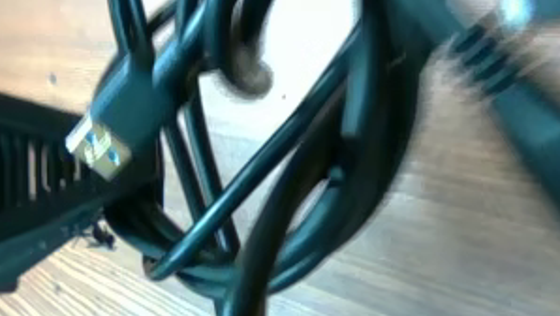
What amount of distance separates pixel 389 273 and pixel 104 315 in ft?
0.882

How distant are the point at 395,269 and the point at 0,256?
0.199m

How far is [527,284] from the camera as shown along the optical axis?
274 mm

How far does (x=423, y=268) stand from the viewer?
305mm

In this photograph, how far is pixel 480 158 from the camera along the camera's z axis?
0.288 meters

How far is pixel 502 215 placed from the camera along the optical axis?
0.281 metres

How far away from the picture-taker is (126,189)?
18.8 centimetres

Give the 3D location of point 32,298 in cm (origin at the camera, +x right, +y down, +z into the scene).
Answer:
(-23.7, 13.4, 55.9)

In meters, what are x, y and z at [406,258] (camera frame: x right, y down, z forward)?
(0.063, 0.051, 0.310)

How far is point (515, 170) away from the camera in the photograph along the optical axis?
278 mm

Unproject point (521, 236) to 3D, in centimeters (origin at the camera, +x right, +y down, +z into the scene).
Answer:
(10.6, 3.5, 27.5)

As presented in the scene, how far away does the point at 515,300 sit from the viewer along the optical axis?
0.276 meters

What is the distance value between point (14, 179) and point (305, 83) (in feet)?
0.650

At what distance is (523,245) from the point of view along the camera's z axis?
0.900ft

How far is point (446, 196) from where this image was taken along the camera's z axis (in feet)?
0.976

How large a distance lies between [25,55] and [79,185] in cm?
43.1

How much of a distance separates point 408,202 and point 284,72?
0.351ft
